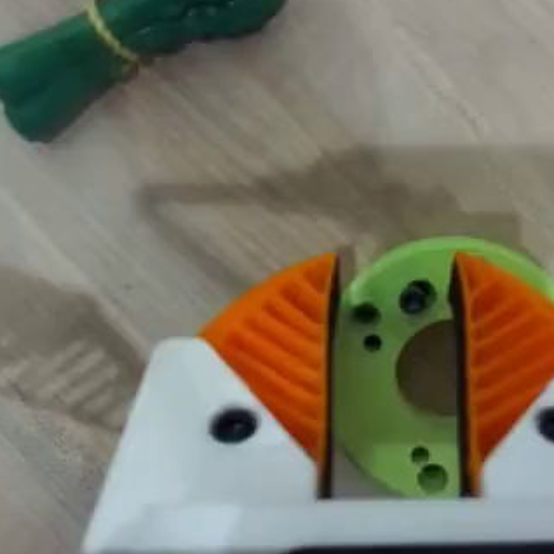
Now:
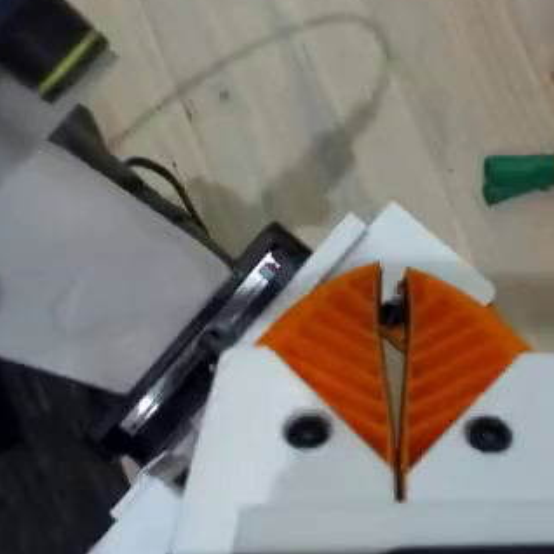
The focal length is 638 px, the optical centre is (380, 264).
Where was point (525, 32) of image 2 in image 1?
out of view
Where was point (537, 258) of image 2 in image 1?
[163, 203]
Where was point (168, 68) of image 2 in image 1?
out of view
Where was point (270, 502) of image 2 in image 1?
on the gripper
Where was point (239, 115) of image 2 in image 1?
out of view
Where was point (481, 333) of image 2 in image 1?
on the gripper
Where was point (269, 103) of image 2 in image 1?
out of view
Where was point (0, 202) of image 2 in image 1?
out of view
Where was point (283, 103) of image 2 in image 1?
out of view
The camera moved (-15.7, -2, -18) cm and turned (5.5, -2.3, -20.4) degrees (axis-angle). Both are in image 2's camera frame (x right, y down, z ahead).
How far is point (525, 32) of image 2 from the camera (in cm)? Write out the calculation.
Same point in image 1: out of view, so can't triangulate
Depth ≈ 40.7 cm
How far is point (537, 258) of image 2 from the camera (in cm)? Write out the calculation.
Same point in image 1: (163, 203)
Lens distortion: small
Without the rotation = (163, 203) rotated by (-5.5, 2.3, 20.4) degrees = (216, 198)
Shift in x = 216 - 537 = -321 px
Pixels from centre = 216 - 380 = -164 px
Depth = (focal length · move right - pixels from centre · move ahead) / shift = (638 · (-15.7) - (-164) · (-18)) / (-321) = (-10016.6 - 2952) / (-321) = -12968.6 / (-321) = 40.4 cm
